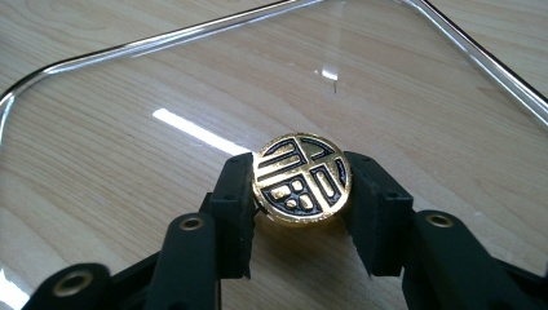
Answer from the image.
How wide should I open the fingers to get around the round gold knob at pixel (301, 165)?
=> 1.2 inches
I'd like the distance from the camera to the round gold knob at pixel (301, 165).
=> 3.5 inches
